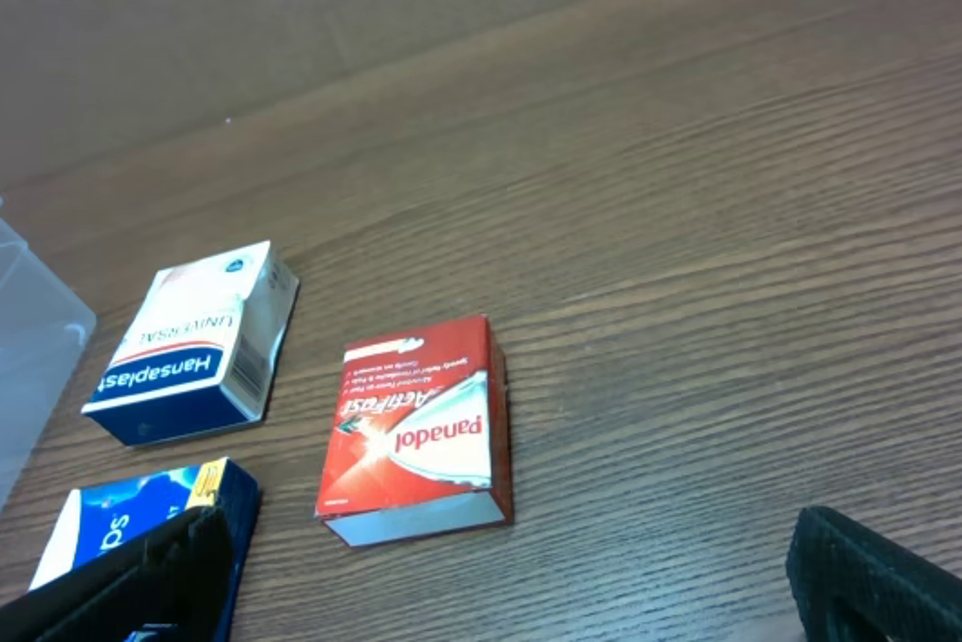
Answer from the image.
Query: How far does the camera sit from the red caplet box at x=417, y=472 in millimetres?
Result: 219 millimetres.
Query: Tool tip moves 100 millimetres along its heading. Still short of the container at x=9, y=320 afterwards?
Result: Yes.
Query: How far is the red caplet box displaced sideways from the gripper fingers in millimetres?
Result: Left by 32 millimetres.
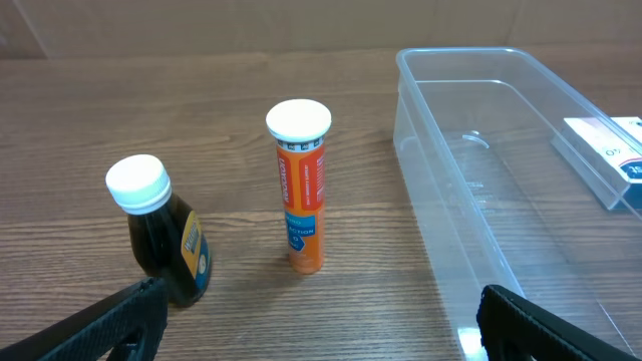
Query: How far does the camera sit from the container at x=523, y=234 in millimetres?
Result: 282 millimetres.
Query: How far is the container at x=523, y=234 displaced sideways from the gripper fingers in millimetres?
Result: Right by 175 millimetres.
